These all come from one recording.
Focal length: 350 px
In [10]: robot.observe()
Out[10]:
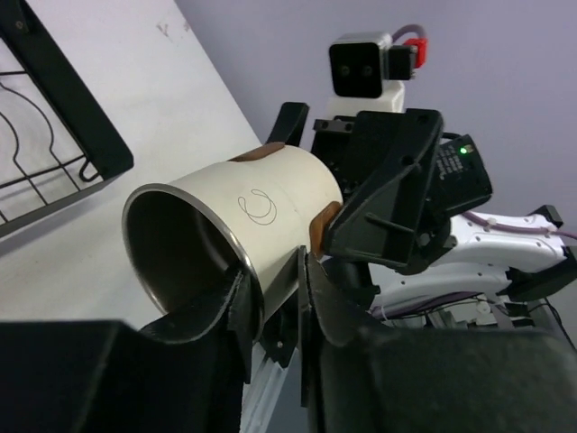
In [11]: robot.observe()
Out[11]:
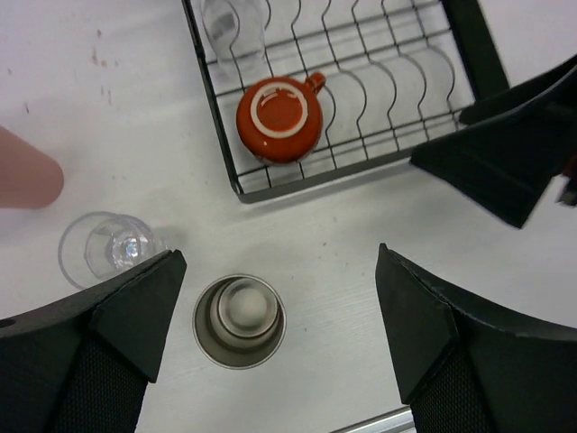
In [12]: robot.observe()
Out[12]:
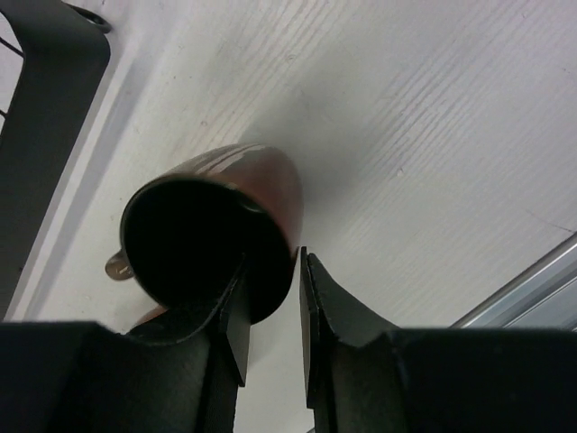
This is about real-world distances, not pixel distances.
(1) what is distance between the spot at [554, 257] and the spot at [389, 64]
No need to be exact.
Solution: ~0.14 metres
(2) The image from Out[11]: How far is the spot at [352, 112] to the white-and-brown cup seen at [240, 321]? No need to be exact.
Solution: ~0.26 metres
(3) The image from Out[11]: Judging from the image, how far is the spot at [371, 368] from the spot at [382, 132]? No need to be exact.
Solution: Roughly 0.25 metres in a straight line.
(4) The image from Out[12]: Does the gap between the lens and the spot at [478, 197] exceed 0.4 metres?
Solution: No.
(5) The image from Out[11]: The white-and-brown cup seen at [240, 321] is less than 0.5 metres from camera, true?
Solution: Yes.
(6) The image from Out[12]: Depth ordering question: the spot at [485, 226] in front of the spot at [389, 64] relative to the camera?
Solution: No.
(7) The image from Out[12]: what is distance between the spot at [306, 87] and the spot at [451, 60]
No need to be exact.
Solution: My estimate is 0.07 metres.
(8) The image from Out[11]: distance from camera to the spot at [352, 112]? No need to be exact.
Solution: That's 0.39 metres.
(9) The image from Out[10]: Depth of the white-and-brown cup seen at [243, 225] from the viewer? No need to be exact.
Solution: I'd say 0.12 metres.
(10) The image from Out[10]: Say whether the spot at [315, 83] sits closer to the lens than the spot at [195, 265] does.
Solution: No.
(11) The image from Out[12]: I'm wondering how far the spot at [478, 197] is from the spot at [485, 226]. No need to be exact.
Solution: About 0.02 metres apart.
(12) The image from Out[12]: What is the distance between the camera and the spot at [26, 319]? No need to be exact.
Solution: Estimated at 0.29 metres.
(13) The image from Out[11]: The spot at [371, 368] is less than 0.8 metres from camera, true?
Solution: Yes.
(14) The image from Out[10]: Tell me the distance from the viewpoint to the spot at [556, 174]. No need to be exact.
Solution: 0.66 metres from the camera.
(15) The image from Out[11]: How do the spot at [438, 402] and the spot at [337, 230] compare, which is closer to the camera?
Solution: The spot at [438, 402], it seems.
